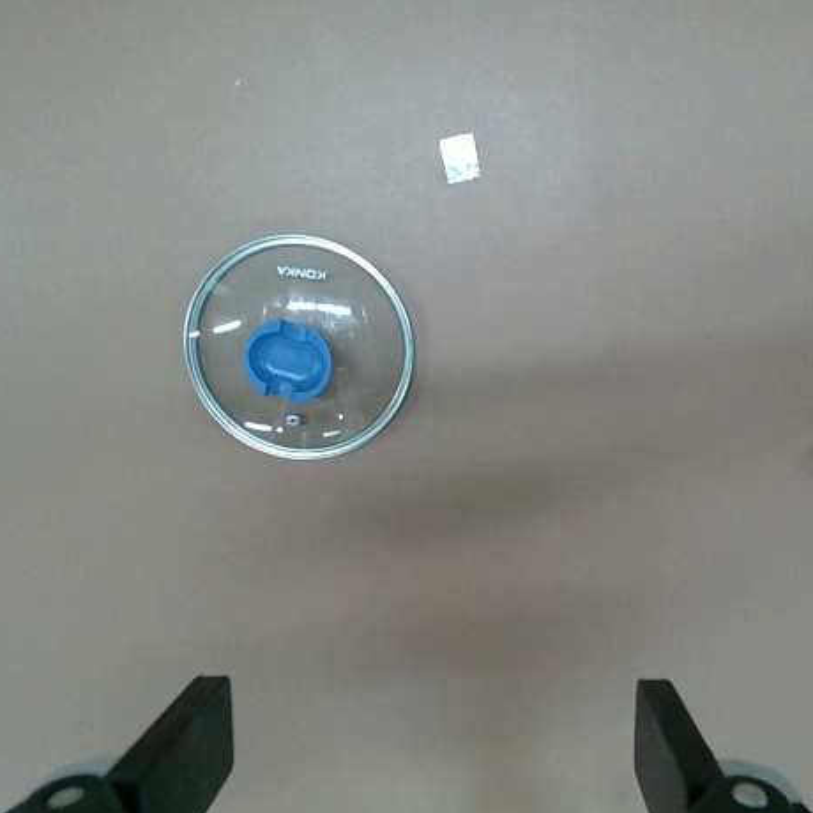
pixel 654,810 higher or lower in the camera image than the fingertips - lower
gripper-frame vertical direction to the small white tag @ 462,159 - up
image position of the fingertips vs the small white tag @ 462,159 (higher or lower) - lower
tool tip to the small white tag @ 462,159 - 16.6 in
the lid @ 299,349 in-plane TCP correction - left by 4.7 in / up by 3.6 in
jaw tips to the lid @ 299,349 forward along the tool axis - 13.1 in
